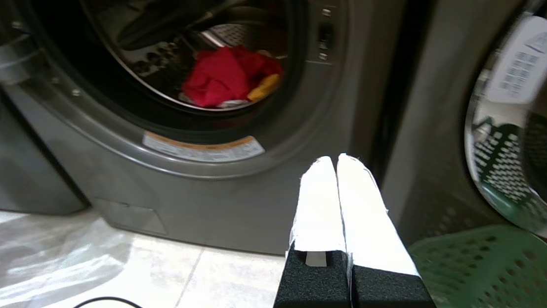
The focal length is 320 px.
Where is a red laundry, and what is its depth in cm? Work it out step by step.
Location: (230, 70)
Opposite edges: (227, 47), (235, 99)
Apparent size = sqrt((235 - 227)^2 + (99 - 47)^2) = 53 px
Actual size ≈ 10.1 cm
Distance from the camera = focal length * actual size / apparent size = 320 * 10.1 / 53 = 61.0 cm
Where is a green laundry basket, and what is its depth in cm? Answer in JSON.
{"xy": [511, 295], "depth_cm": 59.1}
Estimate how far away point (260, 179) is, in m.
0.597
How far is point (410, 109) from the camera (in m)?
0.448
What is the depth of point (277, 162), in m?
0.564
